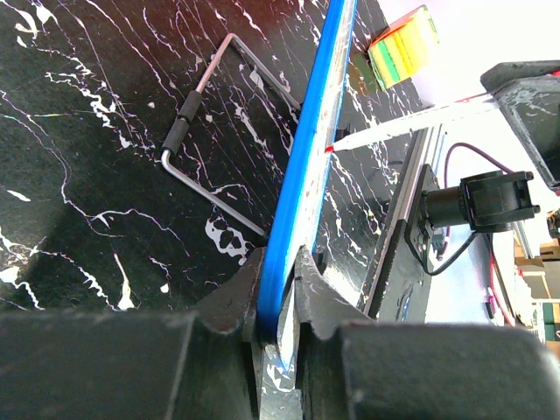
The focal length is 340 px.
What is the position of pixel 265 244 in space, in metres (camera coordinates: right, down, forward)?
(-0.013, 0.027, 0.293)

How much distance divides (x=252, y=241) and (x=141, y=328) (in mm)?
251

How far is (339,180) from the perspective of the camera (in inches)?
15.88

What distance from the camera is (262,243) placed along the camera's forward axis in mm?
291

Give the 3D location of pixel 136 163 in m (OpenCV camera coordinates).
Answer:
(-0.094, -0.032, 0.221)

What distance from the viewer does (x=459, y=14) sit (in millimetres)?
609

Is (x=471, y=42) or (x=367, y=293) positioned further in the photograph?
(x=471, y=42)

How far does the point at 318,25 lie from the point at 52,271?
1.335 ft

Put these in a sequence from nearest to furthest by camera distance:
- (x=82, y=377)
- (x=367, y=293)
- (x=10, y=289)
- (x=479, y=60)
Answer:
(x=82, y=377), (x=10, y=289), (x=367, y=293), (x=479, y=60)

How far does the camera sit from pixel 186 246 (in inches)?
9.34

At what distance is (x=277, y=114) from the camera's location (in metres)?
0.338

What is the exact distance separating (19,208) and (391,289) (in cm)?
40.6

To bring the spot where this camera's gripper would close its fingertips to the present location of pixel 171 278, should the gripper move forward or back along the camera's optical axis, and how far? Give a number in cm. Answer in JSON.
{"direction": "forward", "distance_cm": 7.5}

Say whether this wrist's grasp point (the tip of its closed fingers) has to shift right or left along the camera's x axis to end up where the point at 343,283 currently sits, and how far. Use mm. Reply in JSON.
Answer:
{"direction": "right", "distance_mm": 70}

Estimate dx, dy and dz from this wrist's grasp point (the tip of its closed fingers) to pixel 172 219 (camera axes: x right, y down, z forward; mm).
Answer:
(-72, -15, 84)

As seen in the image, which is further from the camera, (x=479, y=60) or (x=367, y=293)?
(x=479, y=60)

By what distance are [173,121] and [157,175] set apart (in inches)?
1.75

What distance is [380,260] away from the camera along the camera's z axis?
17.91 inches

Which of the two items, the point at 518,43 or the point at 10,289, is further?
the point at 518,43

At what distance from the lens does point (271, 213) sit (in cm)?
30.7

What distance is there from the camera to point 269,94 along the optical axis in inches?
13.14

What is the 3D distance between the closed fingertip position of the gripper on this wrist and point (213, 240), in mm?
116

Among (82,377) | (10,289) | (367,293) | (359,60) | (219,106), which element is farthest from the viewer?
(359,60)

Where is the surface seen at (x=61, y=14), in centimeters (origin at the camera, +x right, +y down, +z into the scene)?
(-13.1, -11.9, 20.1)

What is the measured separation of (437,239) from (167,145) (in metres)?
0.517

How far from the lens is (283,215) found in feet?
0.336

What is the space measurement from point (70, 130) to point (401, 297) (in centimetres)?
42.6
